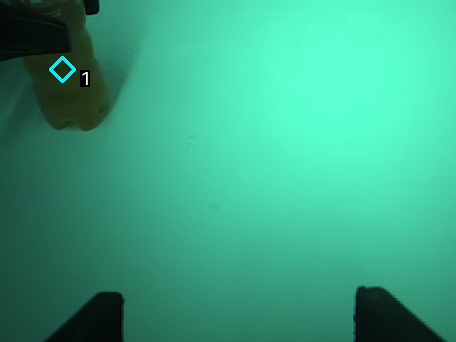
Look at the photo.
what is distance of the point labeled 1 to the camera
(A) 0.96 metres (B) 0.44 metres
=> B
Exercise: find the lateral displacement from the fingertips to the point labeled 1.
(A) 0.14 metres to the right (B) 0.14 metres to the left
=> B
